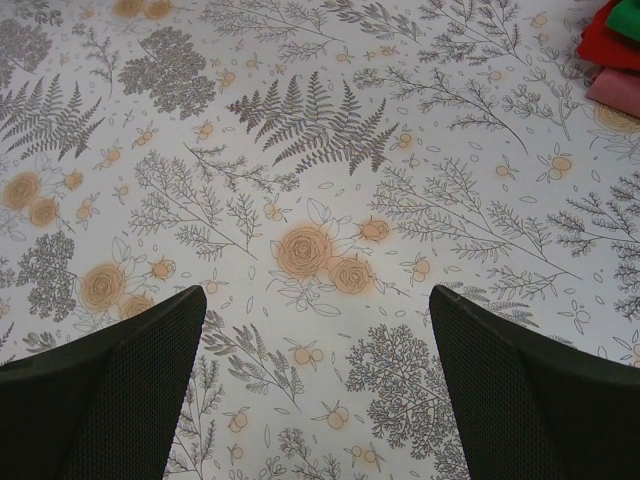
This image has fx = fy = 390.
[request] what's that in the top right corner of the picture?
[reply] some red, green and pink fabric-like items
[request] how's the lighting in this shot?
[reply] it's a bit dim, with the edges darker than the middle.
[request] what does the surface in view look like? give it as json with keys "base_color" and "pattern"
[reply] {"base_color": "off-white", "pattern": "grey ferns and leafy sprigs with orange flowers"}
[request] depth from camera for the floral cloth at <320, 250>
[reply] Seen from the camera, the floral cloth at <320, 250> lies at a depth of 30.0 cm.
